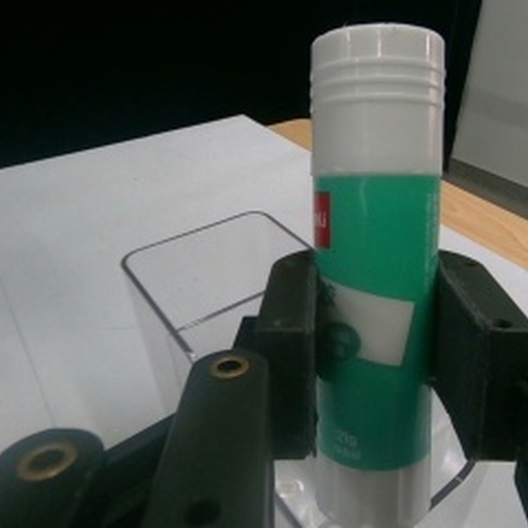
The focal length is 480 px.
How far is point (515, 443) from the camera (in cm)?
7.6
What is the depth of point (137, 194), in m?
0.419
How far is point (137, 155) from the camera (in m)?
0.482
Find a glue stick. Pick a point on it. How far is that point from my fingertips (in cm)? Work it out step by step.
Where the fingertips would meet: pixel (369, 291), depth ≈ 11.2 cm
Glue stick: pixel (379, 71), depth ≈ 8.3 cm
Ahead = object depth - fingertip depth = 8.3 - 11.2 = -2.9 cm
Right of the fingertips ≈ 0.0 cm
Down from the fingertips ≈ -4.0 cm
Straight-line distance = √(ahead² + right² + down²) = √((-2.9)² + 0.0² + (-4.0)²) = 4.9 cm
